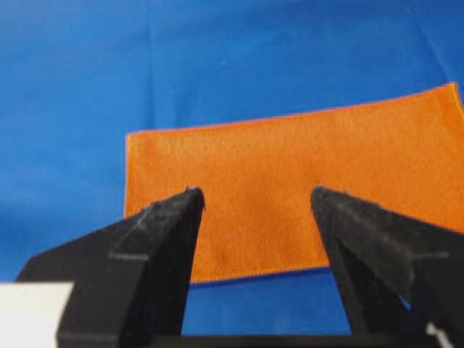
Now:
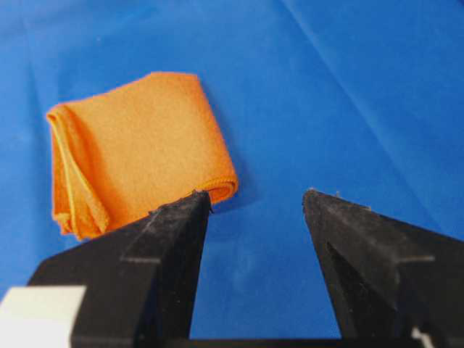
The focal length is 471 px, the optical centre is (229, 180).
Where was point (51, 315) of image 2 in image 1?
on the gripper
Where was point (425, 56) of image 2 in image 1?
out of view
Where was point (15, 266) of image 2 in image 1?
hidden
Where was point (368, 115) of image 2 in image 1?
out of view
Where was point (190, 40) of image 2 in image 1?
[320, 90]
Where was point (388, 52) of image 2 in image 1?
out of view
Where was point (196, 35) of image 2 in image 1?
[328, 86]
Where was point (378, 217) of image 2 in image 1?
on the gripper
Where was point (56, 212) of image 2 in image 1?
hidden
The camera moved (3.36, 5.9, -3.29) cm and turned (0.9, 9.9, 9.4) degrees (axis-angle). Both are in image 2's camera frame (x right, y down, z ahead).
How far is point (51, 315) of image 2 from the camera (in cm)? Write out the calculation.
In image 1: it moves with the camera, so can't triangulate
Depth ≈ 7.5 cm
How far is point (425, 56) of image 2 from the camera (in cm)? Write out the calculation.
In image 1: out of view, so can't triangulate
Depth ≈ 44.3 cm
